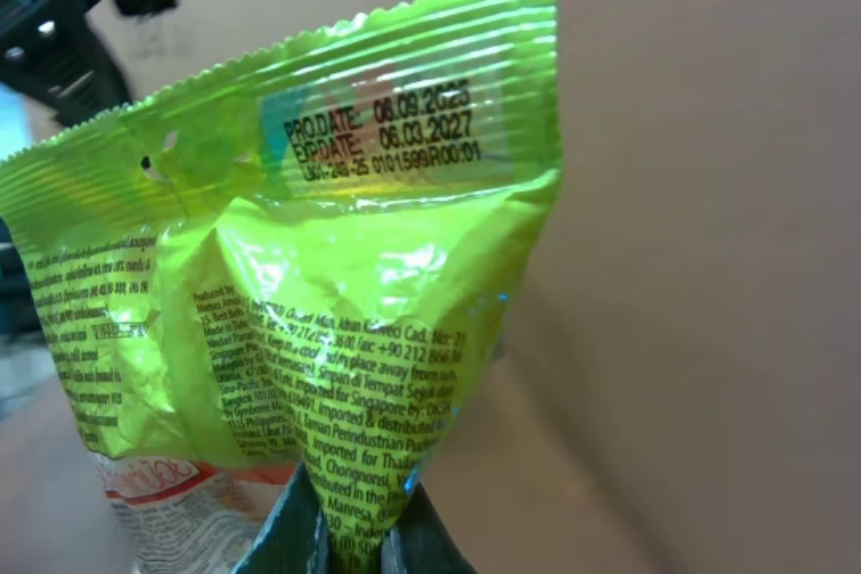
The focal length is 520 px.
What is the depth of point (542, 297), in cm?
60.6
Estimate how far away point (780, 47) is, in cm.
28.0
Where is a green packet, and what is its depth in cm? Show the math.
Position in the image: (273, 276)
Opposite edges: (239, 59), (428, 453)
Apparent size = √((428 − 239)² + (453 − 59)²) = 437 px
Physical size ≈ 6.5 cm
Depth = focal length × physical size ÷ apparent size = 520 × 6.5 ÷ 437 = 7.7 cm
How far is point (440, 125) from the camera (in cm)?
7.0
